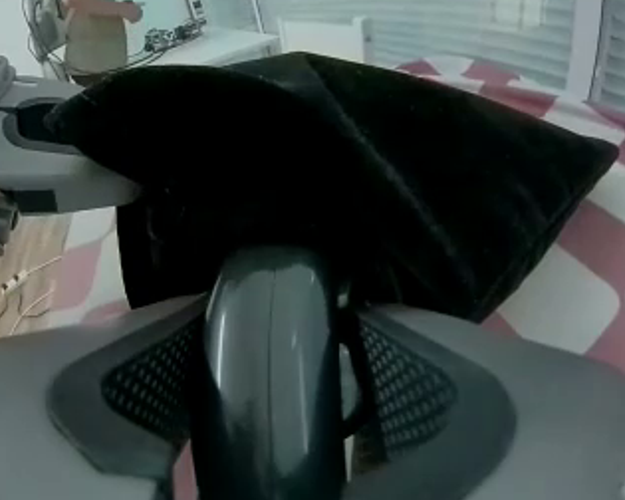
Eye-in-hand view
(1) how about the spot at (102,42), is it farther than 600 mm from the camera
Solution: yes
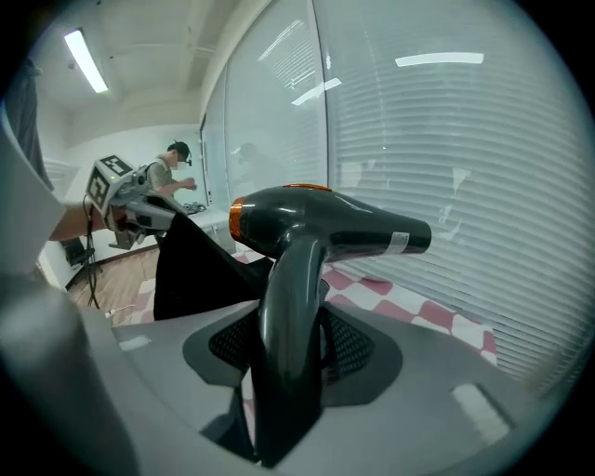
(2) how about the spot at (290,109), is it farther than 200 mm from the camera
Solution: yes
